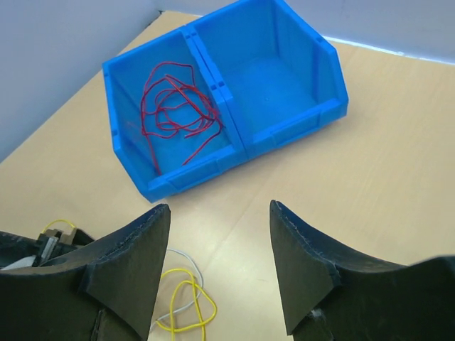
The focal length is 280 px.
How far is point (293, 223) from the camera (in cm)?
10.9
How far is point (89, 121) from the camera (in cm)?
56.9
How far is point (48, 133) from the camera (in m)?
0.582
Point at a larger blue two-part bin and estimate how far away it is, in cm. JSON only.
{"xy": [271, 76], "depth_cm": 49.4}
